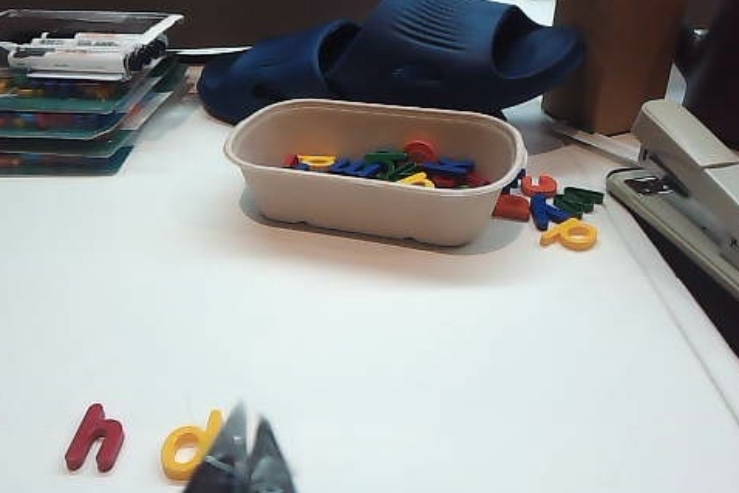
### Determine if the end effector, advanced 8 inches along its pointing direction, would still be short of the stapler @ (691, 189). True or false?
true

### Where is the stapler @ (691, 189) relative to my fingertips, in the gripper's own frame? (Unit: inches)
It's 8.7 inches right, 5.7 inches down and 11.1 inches forward.

